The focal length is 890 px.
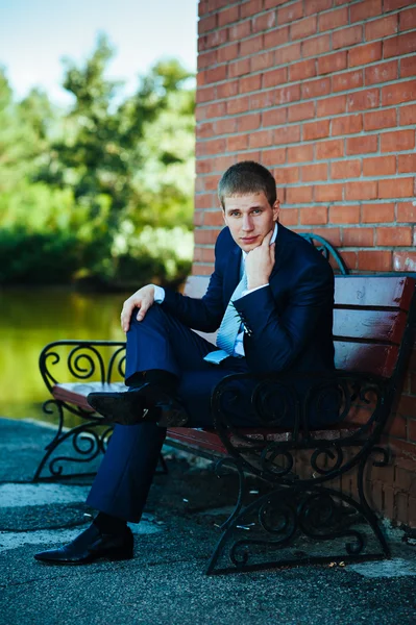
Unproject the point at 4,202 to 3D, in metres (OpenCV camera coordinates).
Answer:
(-8.93, -4.83, 39.00)

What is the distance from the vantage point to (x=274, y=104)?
5.02 meters

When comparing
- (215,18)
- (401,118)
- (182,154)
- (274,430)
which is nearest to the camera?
(274,430)

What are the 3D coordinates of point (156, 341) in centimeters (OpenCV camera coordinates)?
(-20, 11, 346)

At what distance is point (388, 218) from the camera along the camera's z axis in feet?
13.7

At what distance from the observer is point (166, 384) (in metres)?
3.36

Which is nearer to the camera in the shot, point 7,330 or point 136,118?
point 7,330

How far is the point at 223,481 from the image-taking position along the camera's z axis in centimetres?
506

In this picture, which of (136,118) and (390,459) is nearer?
(390,459)

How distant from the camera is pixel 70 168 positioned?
140 feet

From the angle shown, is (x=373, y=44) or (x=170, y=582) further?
(x=373, y=44)

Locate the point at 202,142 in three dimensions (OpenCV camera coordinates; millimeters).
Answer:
(-33, -1086, 5656)

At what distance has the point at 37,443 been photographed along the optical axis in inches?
242

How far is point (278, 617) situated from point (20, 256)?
3260cm

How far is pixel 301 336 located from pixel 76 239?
106 feet

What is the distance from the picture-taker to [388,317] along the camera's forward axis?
12.4ft

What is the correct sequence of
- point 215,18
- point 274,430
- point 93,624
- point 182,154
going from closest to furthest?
point 93,624 → point 274,430 → point 215,18 → point 182,154

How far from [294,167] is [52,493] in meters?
2.18

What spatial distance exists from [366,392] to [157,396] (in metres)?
1.09

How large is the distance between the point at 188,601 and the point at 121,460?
591mm

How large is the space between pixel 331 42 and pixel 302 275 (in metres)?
1.71

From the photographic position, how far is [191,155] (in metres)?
38.2

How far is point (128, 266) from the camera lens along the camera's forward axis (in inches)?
1235
